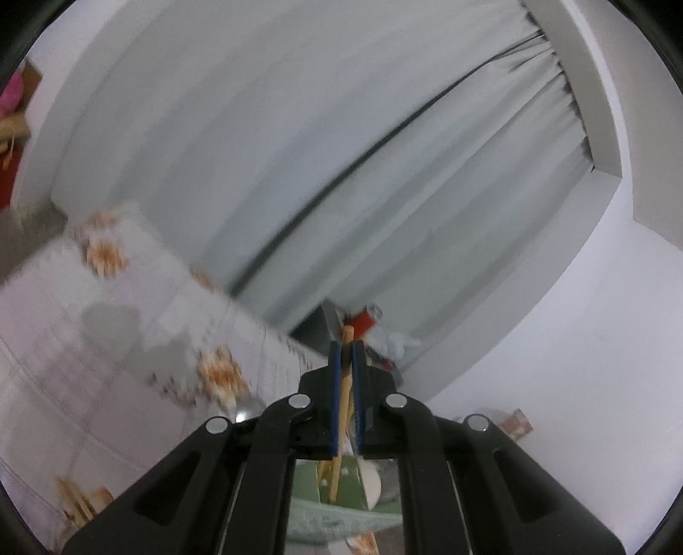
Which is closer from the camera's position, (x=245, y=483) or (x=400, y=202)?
(x=245, y=483)

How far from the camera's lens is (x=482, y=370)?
1.203 meters

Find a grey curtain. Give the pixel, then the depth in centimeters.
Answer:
(298, 149), 74.7 centimeters

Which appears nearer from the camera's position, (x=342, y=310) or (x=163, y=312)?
(x=163, y=312)

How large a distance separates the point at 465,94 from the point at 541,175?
73.5 cm

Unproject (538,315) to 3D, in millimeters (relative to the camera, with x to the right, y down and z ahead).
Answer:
(1046, 143, 1110)

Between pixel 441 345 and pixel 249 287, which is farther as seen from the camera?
pixel 441 345

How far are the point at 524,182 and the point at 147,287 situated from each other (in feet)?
5.192

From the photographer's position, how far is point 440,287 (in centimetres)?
129.8

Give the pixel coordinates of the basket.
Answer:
(341, 518)

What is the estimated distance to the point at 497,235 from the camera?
47.27 inches

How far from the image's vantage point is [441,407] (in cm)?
127.7

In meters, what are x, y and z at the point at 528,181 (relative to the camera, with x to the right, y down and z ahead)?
(1.011, -0.580, 1.067)

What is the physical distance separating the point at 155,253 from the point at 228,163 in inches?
18.03

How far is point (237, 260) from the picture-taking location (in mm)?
875

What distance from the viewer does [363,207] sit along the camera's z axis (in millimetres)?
854

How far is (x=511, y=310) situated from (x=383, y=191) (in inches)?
36.61

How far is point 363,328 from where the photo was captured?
3.302ft

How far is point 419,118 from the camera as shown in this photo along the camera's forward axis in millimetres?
759
